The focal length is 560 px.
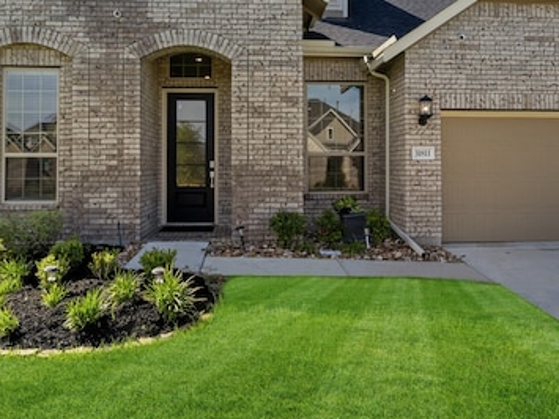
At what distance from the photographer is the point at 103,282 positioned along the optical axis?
6.65 meters

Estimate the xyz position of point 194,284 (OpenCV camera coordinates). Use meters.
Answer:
(-1.00, 0.87, 6.69)

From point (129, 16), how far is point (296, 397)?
731cm

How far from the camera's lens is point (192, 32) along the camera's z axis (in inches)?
357

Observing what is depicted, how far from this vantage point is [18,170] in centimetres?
935

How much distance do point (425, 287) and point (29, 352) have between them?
4367 millimetres

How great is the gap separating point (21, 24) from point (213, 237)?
4748 millimetres

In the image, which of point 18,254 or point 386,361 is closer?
point 386,361

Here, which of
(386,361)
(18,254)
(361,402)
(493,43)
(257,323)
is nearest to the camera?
(361,402)

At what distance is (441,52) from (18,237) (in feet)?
23.9

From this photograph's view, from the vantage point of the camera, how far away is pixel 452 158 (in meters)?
9.81

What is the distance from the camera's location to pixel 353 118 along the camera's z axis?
1055 centimetres

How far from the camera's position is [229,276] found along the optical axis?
7198 mm

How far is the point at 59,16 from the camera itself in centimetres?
891

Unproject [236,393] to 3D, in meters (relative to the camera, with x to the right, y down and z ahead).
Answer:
(-0.28, 1.22, 3.86)

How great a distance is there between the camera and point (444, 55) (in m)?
9.35

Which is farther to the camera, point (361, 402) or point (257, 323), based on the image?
point (257, 323)

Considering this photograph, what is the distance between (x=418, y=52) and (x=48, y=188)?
262 inches

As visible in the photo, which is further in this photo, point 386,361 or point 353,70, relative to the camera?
point 353,70

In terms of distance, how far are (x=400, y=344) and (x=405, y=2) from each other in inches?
408

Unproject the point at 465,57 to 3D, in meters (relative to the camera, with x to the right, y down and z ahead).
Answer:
(3.21, -2.63, 9.38)

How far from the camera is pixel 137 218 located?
9.26 metres

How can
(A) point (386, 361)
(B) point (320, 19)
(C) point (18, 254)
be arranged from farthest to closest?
(B) point (320, 19) > (C) point (18, 254) > (A) point (386, 361)
